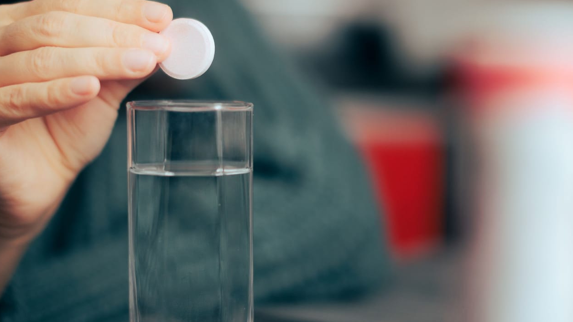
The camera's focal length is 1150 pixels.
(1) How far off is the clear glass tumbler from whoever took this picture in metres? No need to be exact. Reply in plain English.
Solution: It's about 0.48m away.
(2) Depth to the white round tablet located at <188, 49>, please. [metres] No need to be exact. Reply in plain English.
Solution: It's 0.49m away.
